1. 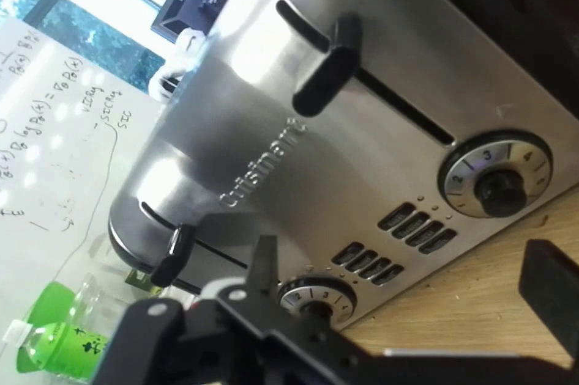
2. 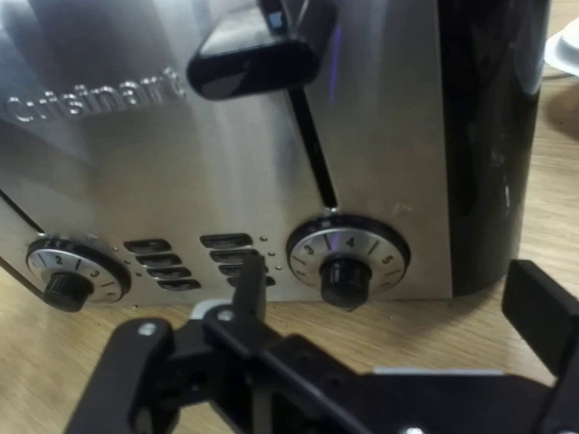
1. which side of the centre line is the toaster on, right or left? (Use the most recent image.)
Left
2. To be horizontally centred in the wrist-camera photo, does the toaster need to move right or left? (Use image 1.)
Left
